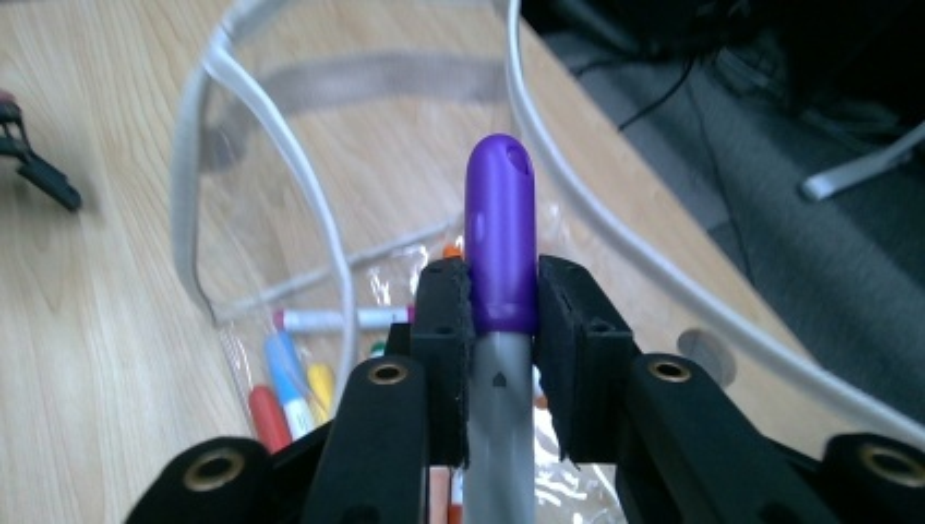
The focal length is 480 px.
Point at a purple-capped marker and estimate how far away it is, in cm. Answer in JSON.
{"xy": [498, 232], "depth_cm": 10.3}
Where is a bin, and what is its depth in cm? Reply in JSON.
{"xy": [262, 121], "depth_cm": 15.0}
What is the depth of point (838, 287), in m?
1.268
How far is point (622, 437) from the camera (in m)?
0.072
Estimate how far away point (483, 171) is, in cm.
11.7
